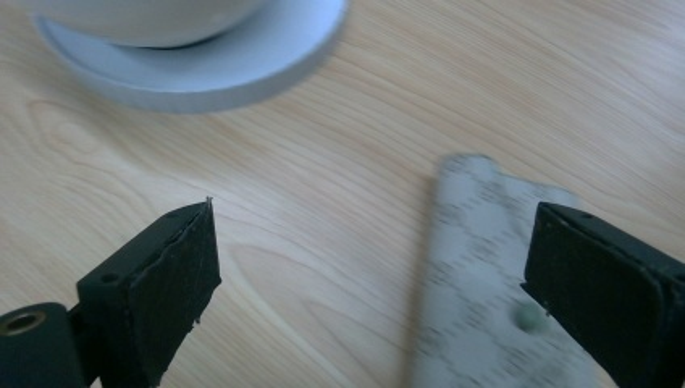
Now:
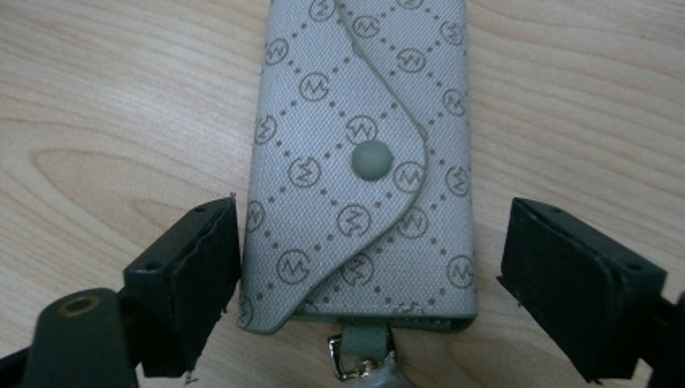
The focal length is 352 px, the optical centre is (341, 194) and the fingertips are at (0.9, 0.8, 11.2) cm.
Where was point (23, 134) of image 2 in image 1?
[227, 229]
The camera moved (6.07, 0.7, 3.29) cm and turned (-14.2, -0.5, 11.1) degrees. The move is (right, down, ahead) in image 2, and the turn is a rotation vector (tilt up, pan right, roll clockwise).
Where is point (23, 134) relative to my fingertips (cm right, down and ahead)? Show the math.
Same point in image 1: (227, 229)
Lens distortion: small
With the camera's turn undone = (227, 229) rotated by (14.2, 0.5, -11.1) degrees = (231, 163)
Parallax in x = 231 - 23 = 208 px
Pixels from centre = 231 - 341 = -110 px
Depth = (focal length · move right - pixels from centre · move ahead) / parallax = (352 · 6.07 - (-110) · 3.29) / 208 = (2136.64 - (-361.9)) / 208 = 2498.54 / 208 = 12.0 cm
Right of the camera = (x - centre x) · depth / focal length = (23 - 341) · 12.0 / 352 = -10.8 cm
Down from the camera = (y - centre y) · depth / focal length = (134 - 194) · 12.0 / 352 = -2.0 cm
From the fingertips = (right, down, depth) - fingertips = (-10.8, -2.0, 12.0) - (0.9, 0.8, 11.2) = (-11.7, -2.8, 0.8) cm
Between the fingers? no
